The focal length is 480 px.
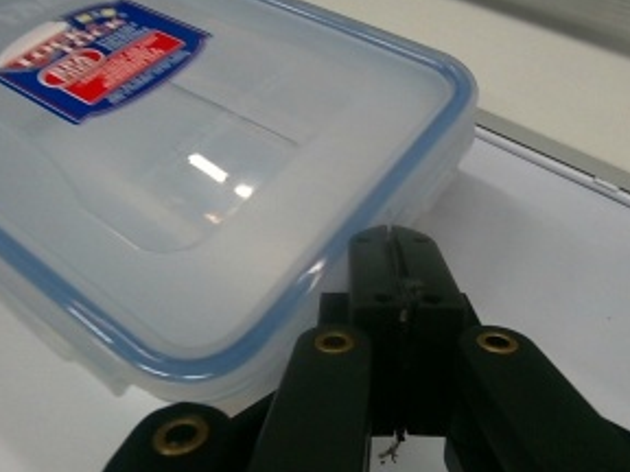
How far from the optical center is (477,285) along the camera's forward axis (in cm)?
17.2

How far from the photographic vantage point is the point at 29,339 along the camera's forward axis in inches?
6.58

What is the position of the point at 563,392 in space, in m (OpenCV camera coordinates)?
(0.031, 0.020, 0.058)

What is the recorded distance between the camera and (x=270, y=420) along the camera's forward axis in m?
0.055

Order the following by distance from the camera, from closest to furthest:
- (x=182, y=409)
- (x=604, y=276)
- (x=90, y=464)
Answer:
(x=182, y=409) < (x=90, y=464) < (x=604, y=276)

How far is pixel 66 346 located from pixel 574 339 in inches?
6.83

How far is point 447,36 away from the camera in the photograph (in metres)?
0.249

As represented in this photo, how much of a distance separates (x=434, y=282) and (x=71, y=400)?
13.0cm

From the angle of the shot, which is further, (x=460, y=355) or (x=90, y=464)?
(x=90, y=464)

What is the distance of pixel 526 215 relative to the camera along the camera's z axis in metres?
0.191

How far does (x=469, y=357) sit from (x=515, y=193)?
15.0 centimetres

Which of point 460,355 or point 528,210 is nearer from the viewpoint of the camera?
point 460,355

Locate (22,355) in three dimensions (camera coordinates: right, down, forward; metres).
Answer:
(-0.098, 0.040, 0.164)

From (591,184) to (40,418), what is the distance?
0.731 ft

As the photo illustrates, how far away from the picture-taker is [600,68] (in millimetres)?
226

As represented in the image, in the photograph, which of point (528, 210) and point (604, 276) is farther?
point (528, 210)

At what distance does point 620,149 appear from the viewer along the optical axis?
7.60 inches

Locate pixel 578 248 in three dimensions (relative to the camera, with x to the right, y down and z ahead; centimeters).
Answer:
(10.3, 0.5, 18.0)

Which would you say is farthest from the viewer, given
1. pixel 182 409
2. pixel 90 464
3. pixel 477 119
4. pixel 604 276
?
pixel 477 119

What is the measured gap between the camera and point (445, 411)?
0.253 feet

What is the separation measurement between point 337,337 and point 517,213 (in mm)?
146

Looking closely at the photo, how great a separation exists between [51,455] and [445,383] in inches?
5.00

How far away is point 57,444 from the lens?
14.5 cm
